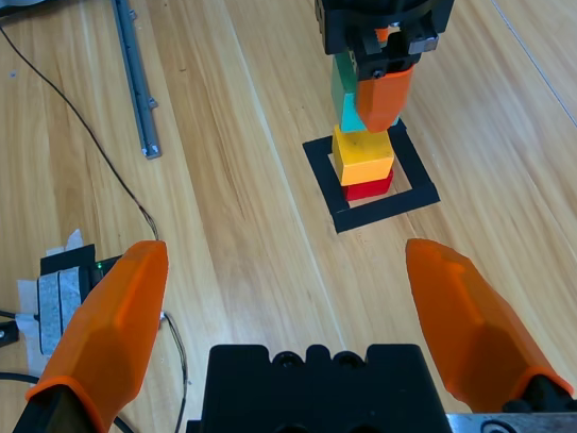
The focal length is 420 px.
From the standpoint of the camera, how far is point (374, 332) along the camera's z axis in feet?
1.172

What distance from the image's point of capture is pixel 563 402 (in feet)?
0.278

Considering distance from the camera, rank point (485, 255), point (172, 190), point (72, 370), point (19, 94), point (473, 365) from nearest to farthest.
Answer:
point (72, 370)
point (473, 365)
point (485, 255)
point (172, 190)
point (19, 94)

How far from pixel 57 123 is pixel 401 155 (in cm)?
37.3

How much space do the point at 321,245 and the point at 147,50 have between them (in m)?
0.311

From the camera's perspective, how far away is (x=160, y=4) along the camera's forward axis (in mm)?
510

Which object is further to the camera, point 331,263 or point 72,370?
point 331,263

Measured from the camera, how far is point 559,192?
0.393 m

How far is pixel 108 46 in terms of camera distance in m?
0.491

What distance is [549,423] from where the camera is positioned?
7.5 centimetres

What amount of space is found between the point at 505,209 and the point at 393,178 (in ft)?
0.342

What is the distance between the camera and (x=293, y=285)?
376 millimetres

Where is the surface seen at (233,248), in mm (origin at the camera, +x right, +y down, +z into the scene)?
(-52, 30, 392)

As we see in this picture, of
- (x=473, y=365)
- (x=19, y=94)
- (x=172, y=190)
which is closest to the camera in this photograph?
(x=473, y=365)

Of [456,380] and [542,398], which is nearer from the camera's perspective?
[542,398]

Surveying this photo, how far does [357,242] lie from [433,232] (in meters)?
0.069

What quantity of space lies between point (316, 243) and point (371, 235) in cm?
5.1

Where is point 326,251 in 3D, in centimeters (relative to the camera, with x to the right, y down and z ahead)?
(3.5, 3.3, 38.6)

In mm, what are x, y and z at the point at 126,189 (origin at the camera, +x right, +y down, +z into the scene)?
(-166, -27, 421)

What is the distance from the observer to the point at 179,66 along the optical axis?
1.555 feet

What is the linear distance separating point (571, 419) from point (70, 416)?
0.093 m

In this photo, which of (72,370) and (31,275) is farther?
(31,275)

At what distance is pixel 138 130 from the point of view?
42.9 cm
